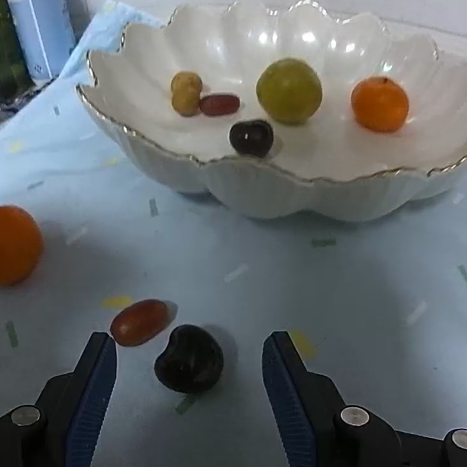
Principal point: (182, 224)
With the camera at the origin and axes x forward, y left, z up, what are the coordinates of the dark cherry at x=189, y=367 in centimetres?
15.1, 0.0, -5.3

